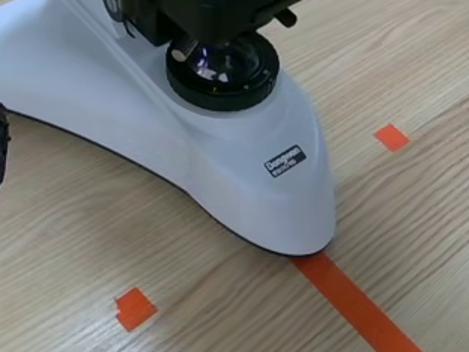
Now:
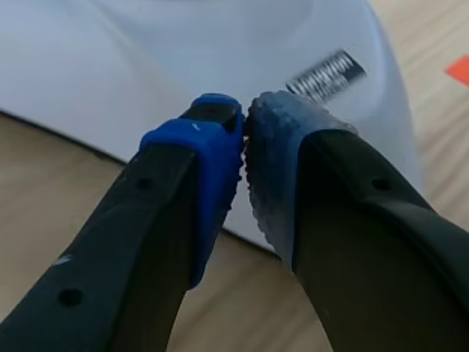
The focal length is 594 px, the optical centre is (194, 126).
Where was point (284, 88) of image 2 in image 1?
[262, 165]
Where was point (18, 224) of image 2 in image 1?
[118, 215]
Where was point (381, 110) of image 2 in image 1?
[312, 178]
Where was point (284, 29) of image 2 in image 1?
[267, 132]
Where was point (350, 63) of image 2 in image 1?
[299, 152]
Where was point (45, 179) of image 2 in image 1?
[131, 189]
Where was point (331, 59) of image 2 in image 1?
[289, 150]
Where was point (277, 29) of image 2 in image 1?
[263, 132]
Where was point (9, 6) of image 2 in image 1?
[122, 101]
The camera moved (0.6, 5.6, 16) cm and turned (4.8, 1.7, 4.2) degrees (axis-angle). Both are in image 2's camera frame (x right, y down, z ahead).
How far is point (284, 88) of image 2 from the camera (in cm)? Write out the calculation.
In image 1: (262, 165)
Lens distortion: small
Without the rotation = (262, 165) rotated by (-4.8, -1.7, -4.2) degrees = (249, 211)
Shift in y = 211 - 88 = 123 px
Pixels from centre = 211 - 126 = 85 px
Depth = (focal length * move down - pixels from centre * move ahead) / shift = (594 * 5.6 - 85 * 16) / 123 = (3326.4 - 1360) / 123 = 1966.4 / 123 = 16.0 cm
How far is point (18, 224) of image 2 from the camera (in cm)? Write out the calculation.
In image 1: (118, 215)
Lens distortion: small
Without the rotation = (118, 215) rotated by (-4.8, -1.7, -4.2) degrees = (107, 273)
Shift in x = 107 - 18 = 89 px
Pixels from centre = 107 - 194 = -87 px
Depth = (focal length * move right - pixels from centre * move ahead) / shift = (594 * 0.6 - (-87) * 16) / 89 = (356.4 - (-1392)) / 89 = 1748.4 / 89 = 19.6 cm
